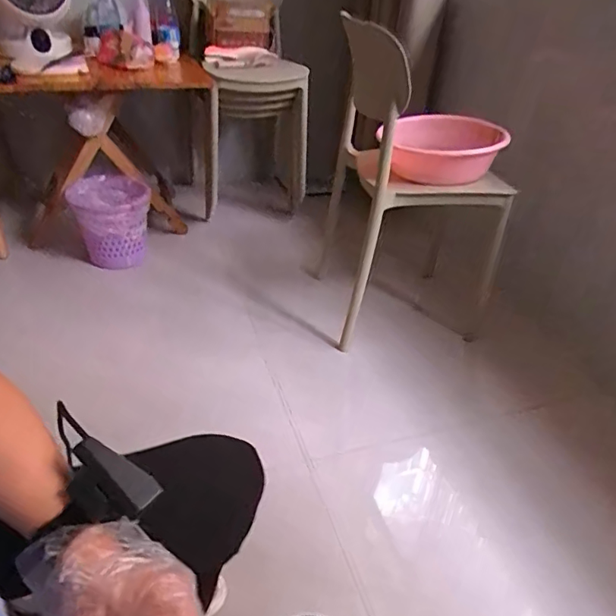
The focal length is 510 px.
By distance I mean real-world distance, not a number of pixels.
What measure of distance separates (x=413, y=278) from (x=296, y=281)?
1.112 ft

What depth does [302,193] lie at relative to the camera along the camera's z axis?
1.79 m

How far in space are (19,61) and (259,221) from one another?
0.87 metres

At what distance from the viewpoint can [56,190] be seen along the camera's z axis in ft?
4.83

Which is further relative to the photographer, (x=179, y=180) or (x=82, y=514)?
(x=179, y=180)

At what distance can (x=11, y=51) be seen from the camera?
1.44m

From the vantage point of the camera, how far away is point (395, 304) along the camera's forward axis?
1470mm

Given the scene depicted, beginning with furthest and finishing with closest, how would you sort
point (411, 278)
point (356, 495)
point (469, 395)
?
point (411, 278) > point (469, 395) > point (356, 495)

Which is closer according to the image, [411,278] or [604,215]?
[604,215]

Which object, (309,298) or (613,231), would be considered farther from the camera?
(309,298)

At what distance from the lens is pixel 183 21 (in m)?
1.64

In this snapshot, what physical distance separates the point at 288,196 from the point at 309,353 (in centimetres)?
75.5

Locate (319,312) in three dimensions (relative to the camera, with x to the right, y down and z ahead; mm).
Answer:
(32, 13, 1371)

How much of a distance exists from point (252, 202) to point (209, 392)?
3.084 ft

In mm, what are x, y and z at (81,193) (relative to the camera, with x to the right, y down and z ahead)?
(-636, -321, 1435)

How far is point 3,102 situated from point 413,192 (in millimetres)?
1108

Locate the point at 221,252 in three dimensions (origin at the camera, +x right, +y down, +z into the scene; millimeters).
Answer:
(-275, -176, 1617)

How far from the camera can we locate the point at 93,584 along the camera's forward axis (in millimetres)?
325

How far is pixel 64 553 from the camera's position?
340mm

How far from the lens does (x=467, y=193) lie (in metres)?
1.17

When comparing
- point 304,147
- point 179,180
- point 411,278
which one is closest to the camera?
point 411,278

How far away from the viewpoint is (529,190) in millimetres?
1236

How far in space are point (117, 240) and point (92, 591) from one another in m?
1.25
